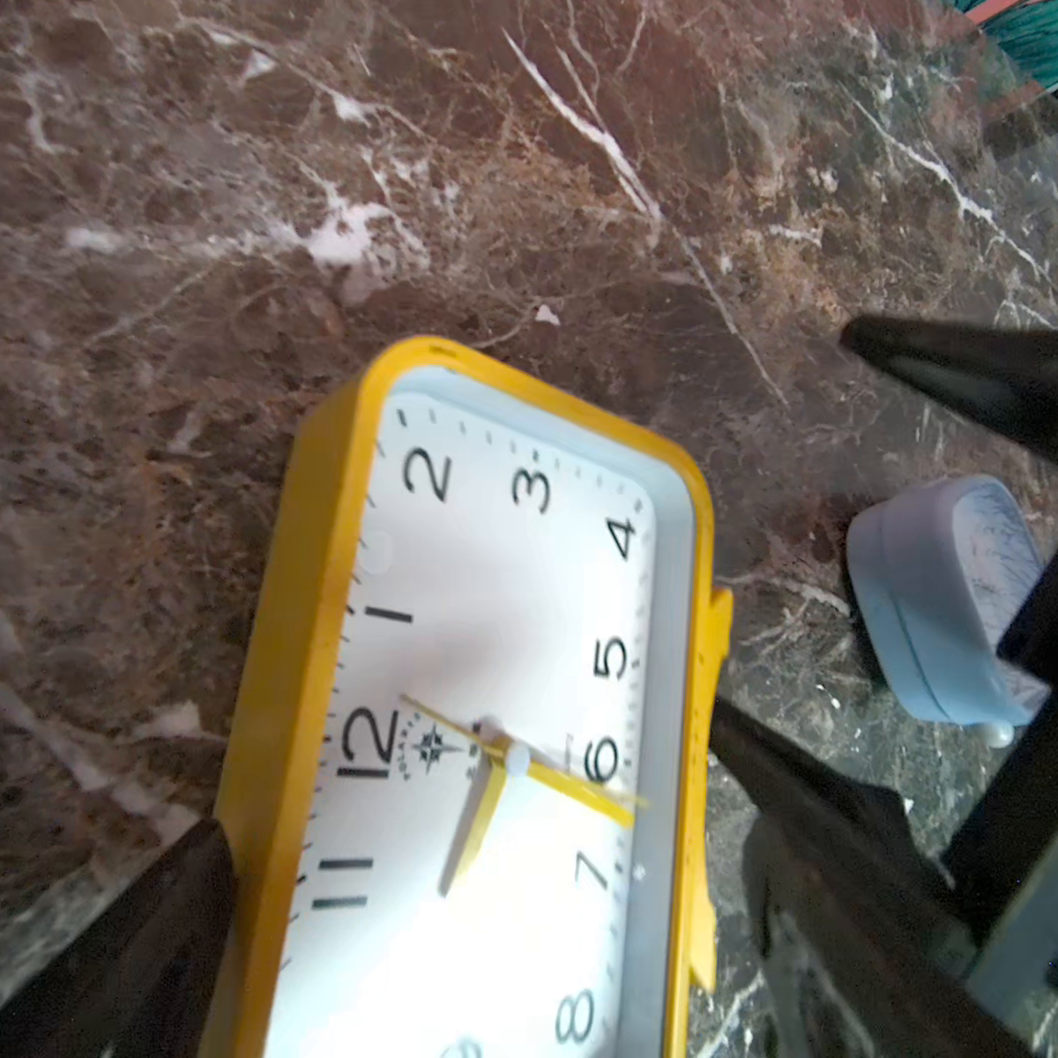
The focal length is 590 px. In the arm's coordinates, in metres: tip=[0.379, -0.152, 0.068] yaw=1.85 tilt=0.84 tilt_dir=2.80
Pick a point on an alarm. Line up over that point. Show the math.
Alarm: at (459, 799)
Spot straight below the gripper: (414, 811)
Gap right in the image ~ 0.010 m
Gap up in the image ~ 0.001 m
Image right, in the arm's axes = (cos(yaw), sin(yaw)) = (cos(1.85), sin(1.85)) = (-0.276, 0.961)
Image up, in the arm's axes = (-sin(yaw), cos(yaw)) = (-0.961, -0.276)
Move = gap right * image right + gap up * image up = 0.010 * (-0.276, 0.961) + 0.001 * (-0.961, -0.276) = (-0.004, 0.009) m
New position = tip + move = (0.379, -0.152) + (-0.004, 0.009) = (0.375, -0.143) m
Length of the move = sqrt((-0.004)**2 + 0.009**2) = 0.010 m
Lined up before moving (within 0.02 m)? 0.010 < 0.02, so yes
